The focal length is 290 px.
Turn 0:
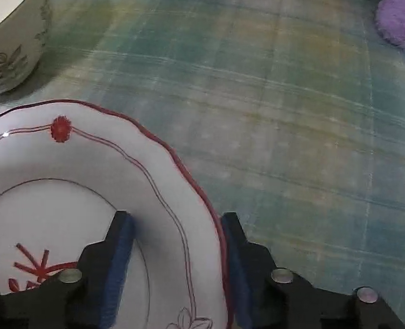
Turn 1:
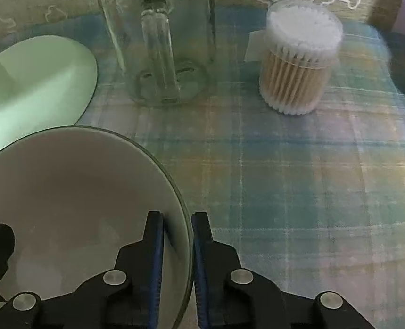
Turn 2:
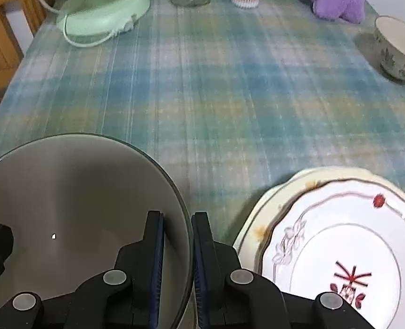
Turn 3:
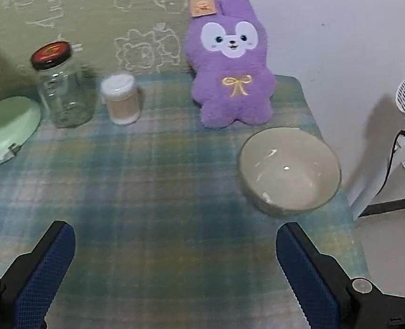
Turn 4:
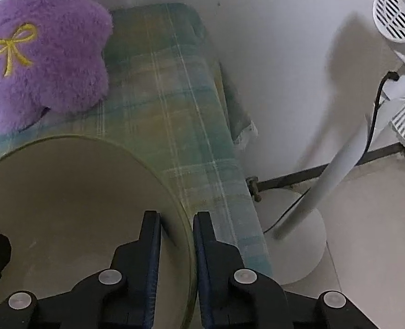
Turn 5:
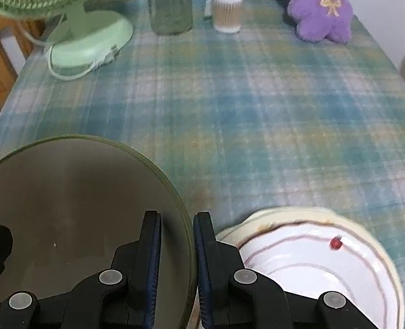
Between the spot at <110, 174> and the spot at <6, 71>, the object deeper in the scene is the spot at <6, 71>.
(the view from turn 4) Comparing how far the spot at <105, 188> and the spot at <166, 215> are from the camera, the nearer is the spot at <166, 215>.
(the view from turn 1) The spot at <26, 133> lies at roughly 0.205 m from the camera.
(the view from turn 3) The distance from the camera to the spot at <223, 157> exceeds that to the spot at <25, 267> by 0.347 m.
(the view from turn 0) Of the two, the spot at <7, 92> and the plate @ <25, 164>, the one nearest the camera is the plate @ <25, 164>.
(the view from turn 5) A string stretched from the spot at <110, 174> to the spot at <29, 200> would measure 0.052 m.
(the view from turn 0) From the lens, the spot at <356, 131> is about 0.147 m away.
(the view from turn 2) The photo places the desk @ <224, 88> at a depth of 0.348 m.
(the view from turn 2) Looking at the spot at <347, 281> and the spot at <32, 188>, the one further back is the spot at <347, 281>.
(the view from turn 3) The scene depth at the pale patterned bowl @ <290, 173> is 0.372 m.
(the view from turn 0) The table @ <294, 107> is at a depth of 0.155 m.
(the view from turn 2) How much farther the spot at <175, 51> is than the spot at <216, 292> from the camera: 0.310 m.
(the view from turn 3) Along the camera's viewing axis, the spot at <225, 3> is 0.419 m out.
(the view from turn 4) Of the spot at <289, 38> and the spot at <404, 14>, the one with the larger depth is the spot at <289, 38>.
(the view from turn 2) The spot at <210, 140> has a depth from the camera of 0.307 m.
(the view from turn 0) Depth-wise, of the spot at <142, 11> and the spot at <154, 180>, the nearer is the spot at <154, 180>.
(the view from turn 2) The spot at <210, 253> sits 0.090 m from the camera.
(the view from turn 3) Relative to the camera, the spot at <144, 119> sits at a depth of 0.479 m.
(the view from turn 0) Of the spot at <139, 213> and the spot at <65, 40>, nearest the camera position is the spot at <139, 213>.
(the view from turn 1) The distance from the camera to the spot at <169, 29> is 0.150 m.
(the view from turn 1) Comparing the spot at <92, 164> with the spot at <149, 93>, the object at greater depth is the spot at <149, 93>.
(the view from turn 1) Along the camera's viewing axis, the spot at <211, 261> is 0.087 m out.
